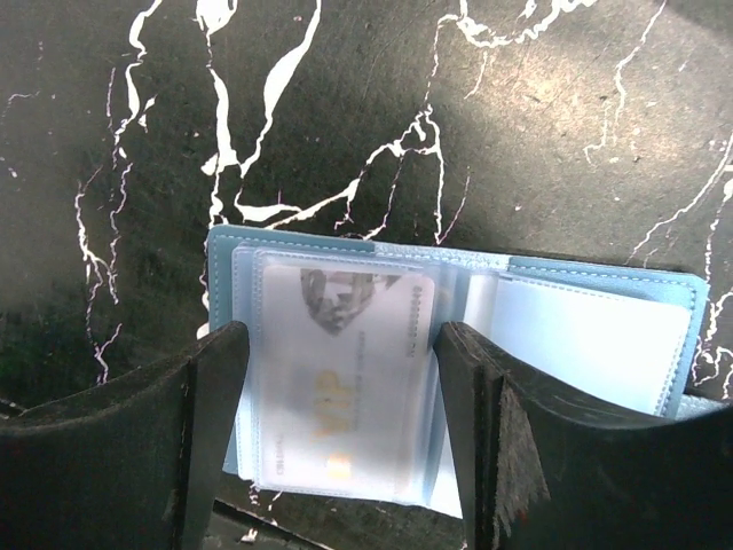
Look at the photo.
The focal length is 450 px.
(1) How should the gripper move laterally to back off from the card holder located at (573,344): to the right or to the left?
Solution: left
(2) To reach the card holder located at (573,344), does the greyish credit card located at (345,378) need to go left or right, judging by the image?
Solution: right
